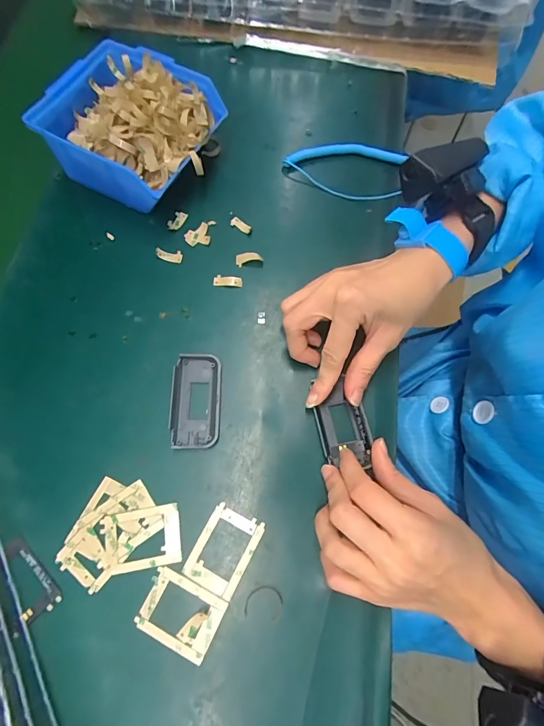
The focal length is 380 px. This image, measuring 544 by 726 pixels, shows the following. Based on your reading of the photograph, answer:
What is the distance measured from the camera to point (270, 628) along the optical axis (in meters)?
0.253

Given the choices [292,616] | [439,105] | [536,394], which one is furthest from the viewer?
[439,105]

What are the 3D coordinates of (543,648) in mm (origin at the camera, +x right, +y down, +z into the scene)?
(164, 173, 228)

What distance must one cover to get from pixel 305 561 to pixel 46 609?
0.180 metres

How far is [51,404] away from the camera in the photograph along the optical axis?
0.301 m

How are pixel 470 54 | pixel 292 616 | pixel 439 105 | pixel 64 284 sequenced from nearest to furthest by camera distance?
pixel 292 616, pixel 64 284, pixel 470 54, pixel 439 105

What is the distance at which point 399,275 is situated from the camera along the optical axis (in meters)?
0.276

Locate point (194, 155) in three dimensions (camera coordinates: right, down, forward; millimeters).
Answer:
(-70, -187, 340)

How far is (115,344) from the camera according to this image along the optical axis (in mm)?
323

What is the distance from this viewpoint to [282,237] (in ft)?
1.186

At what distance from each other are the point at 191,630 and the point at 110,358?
212 millimetres

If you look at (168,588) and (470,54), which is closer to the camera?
(168,588)

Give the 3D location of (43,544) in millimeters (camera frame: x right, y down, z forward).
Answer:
(-164, 130, 271)

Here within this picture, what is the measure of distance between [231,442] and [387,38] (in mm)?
485

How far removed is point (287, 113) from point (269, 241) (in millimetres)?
180

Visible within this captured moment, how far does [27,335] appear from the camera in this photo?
0.321 m

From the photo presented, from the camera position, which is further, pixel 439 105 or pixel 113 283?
pixel 439 105

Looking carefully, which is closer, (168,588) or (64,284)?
(168,588)

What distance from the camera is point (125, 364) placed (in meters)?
0.317

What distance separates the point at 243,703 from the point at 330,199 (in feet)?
1.363

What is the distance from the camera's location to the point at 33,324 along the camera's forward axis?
1.065 feet

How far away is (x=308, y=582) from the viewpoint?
10.42 inches

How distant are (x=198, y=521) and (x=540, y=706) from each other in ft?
0.731
